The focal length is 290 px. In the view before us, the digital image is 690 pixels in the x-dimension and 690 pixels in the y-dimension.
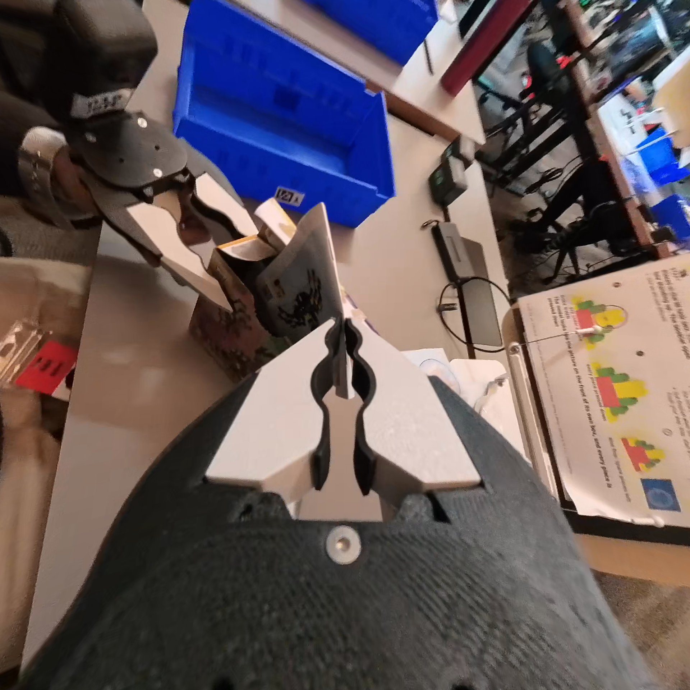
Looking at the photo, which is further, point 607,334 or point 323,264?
point 607,334

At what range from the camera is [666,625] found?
1.768 m

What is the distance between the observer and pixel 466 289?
61.4 centimetres

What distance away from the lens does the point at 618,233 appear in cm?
142.3

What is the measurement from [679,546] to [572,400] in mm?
161

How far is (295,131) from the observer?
50.7cm

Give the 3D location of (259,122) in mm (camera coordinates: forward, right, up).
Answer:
(475, -140, 364)

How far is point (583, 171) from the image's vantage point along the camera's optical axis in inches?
69.32

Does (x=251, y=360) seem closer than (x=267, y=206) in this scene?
No

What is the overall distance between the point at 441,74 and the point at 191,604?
1.068 metres

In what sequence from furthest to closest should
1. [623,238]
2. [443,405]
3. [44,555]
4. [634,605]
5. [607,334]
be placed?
[634,605] > [623,238] > [607,334] > [44,555] > [443,405]

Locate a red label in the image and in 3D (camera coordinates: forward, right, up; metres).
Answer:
(41, 366), at (0.313, -0.329, -0.023)

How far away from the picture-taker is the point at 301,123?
1.670 feet

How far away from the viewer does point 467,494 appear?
6.2cm

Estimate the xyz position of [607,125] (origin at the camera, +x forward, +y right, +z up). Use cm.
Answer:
(144.6, 131.3, 109.6)

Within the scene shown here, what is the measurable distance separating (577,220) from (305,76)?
5.491 feet

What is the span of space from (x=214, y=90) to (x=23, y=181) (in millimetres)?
339

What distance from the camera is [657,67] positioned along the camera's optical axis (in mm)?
1625
